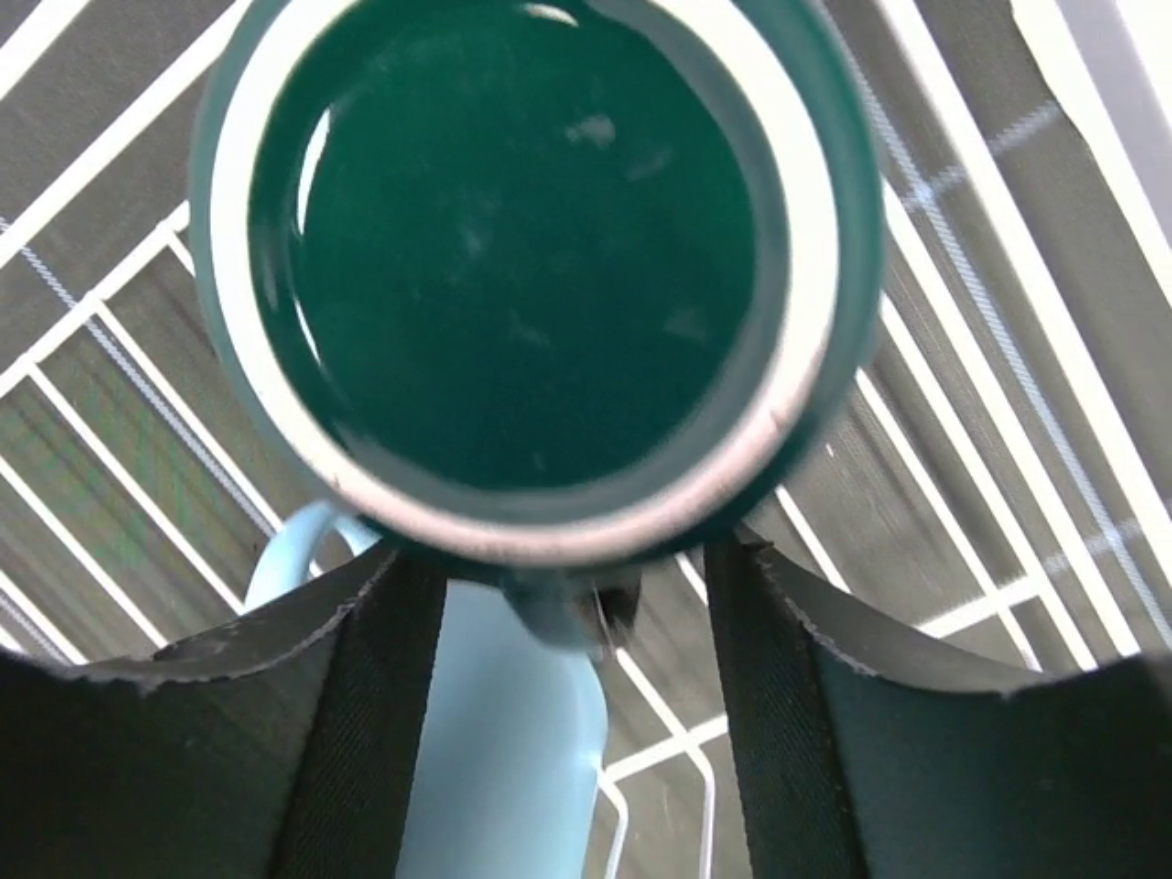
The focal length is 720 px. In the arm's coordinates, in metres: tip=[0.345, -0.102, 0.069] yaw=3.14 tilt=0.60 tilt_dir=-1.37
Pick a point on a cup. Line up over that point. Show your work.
Cup: at (539, 260)
Spot straight below the gripper: (575, 525)
Gap right in the image ≈ 0.001 m
Gap up in the image ≈ 0.055 m
Image right, in the arm's axes = (cos(yaw), sin(yaw)) = (cos(3.14), sin(3.14)) = (-1.000, 0.002)
Image up, in the arm's axes = (-sin(yaw), cos(yaw)) = (-0.002, -1.000)
Move = gap right · image right + gap up · image up = 0.001 · (-1.000, 0.002) + 0.055 · (-0.002, -1.000) = (-0.001, -0.055) m
New position = tip + move = (0.345, -0.102) + (-0.001, -0.055) = (0.344, -0.157) m
Length of the move = √((-0.001)² + (-0.055)²) = 0.055 m
Lined up before moving (within 0.02 m)? 0.055 ≥ 0.02, so no
